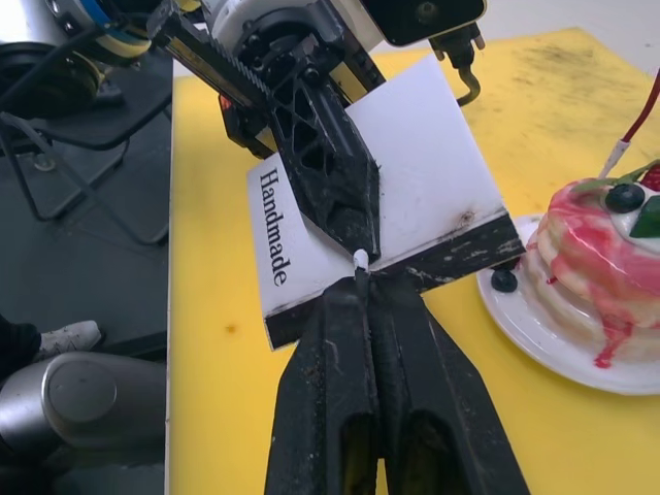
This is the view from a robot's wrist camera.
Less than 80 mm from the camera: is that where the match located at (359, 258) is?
No
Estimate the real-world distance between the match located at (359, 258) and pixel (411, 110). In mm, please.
Roughly 52 mm in a straight line.
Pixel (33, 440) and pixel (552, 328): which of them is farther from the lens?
Pixel (33, 440) is further.
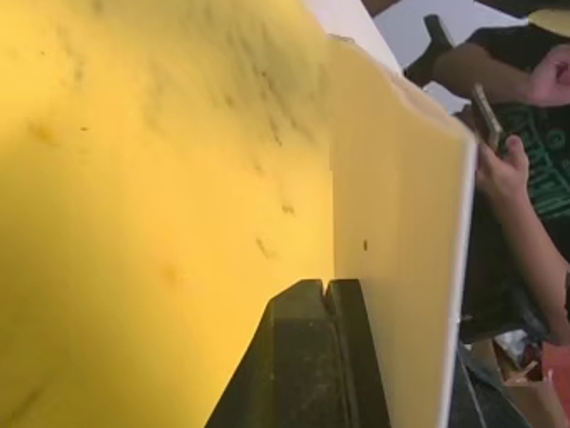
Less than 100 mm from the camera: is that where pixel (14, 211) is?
No
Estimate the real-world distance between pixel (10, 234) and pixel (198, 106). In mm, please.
Roughly 104 mm in a straight line.
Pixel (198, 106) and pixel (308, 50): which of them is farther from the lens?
Pixel (308, 50) is further.
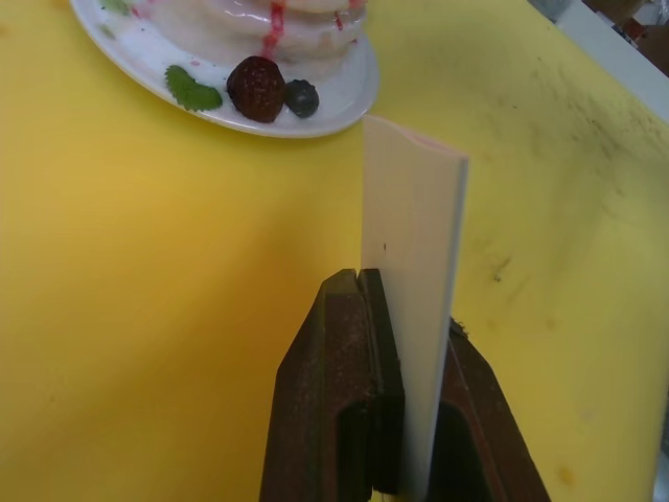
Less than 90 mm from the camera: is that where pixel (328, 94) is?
No
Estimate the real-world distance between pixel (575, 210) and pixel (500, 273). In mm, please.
Roughly 90 mm in a straight line.
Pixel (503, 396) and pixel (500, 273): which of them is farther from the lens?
Pixel (500, 273) is further.
